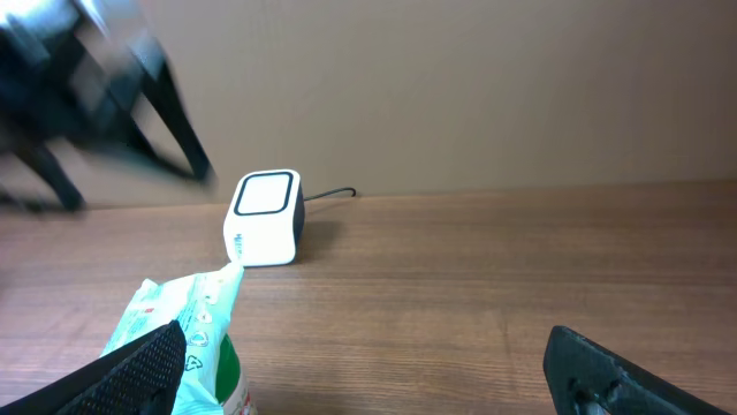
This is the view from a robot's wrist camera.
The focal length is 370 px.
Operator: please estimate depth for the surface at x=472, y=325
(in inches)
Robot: Close to 13.6 inches.
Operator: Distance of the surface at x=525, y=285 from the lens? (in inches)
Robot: Close to 15.3 inches.
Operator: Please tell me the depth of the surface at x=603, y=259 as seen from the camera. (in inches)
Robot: Maybe 16.2 inches.
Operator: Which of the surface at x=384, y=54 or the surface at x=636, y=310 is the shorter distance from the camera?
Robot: The surface at x=636, y=310, it seems.
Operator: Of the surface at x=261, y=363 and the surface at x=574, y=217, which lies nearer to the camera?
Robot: The surface at x=261, y=363 is closer to the camera.
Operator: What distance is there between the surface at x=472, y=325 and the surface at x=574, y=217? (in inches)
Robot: ~10.1 inches
